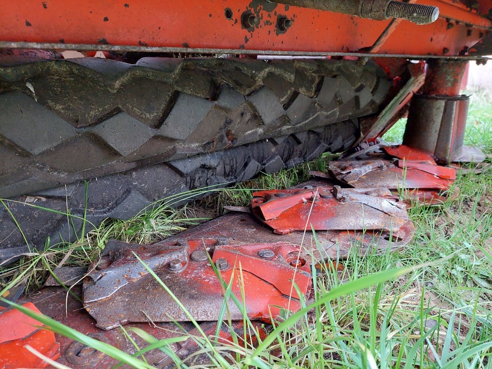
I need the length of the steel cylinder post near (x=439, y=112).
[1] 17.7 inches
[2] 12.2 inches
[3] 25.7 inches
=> 2
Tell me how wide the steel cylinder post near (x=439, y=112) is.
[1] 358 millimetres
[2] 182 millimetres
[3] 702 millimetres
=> 2
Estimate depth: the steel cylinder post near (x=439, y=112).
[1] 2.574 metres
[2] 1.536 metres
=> 2
